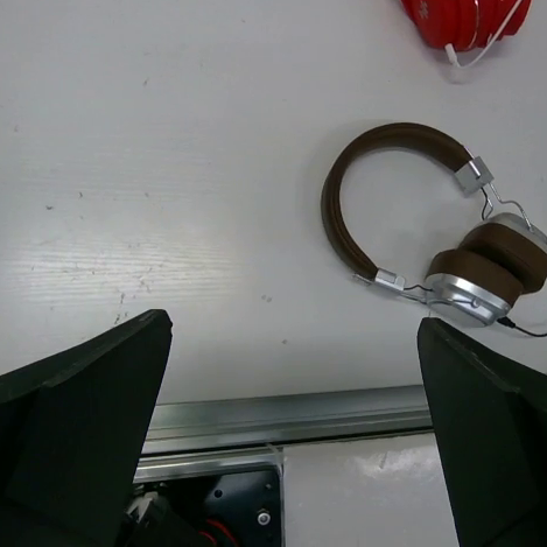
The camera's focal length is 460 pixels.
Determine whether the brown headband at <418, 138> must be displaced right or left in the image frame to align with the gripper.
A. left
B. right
A
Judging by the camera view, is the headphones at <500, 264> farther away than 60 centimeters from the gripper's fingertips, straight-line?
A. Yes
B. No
B
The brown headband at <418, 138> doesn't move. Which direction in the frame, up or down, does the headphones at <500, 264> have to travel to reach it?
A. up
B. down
A
